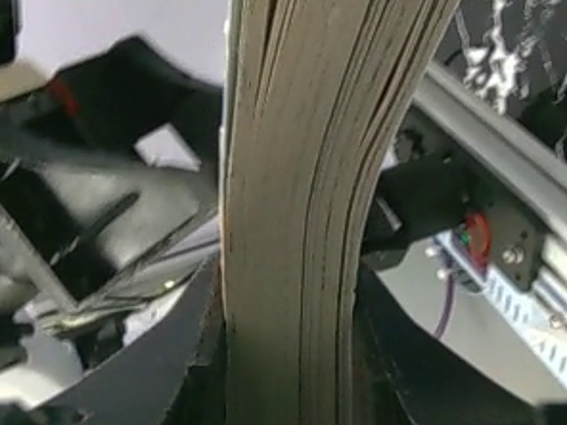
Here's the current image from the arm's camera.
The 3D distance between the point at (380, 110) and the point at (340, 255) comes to 22 mm.
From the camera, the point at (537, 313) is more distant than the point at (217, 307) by 434 mm.
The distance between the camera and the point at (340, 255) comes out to 108 mm.
